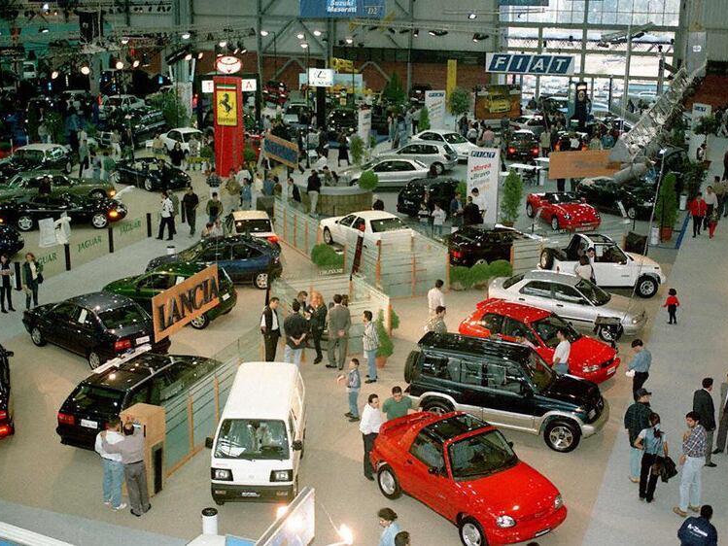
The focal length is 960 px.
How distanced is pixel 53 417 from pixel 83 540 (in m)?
4.01

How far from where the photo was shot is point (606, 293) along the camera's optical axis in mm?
19685

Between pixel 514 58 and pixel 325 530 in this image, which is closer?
pixel 325 530

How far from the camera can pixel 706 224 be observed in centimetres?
2832

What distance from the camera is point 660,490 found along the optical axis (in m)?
13.1

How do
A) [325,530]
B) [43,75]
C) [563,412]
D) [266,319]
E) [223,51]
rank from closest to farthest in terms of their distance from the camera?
1. [325,530]
2. [563,412]
3. [266,319]
4. [223,51]
5. [43,75]

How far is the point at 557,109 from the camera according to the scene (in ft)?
170

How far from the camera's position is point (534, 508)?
1133 centimetres

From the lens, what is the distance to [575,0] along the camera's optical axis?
56650 mm

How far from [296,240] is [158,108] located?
849 inches

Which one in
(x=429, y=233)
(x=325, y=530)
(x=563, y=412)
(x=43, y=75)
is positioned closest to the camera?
(x=325, y=530)

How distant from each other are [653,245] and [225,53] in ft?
75.6

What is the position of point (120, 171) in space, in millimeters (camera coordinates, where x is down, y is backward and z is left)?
(-3580, -33879, 8600)

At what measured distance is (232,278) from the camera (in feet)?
72.1

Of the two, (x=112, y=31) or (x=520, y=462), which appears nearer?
(x=520, y=462)

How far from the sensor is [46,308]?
1855cm

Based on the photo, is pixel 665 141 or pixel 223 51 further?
pixel 223 51

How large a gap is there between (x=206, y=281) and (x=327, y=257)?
7.07 m

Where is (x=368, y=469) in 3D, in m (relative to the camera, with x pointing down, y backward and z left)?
(2.70, -13.19, -0.07)

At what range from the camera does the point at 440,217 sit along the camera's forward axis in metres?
26.5

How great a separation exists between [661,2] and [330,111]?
20.4 m

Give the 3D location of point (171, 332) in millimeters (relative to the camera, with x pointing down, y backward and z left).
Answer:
(941, -15127, 3029)

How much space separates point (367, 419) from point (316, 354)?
5.06 meters
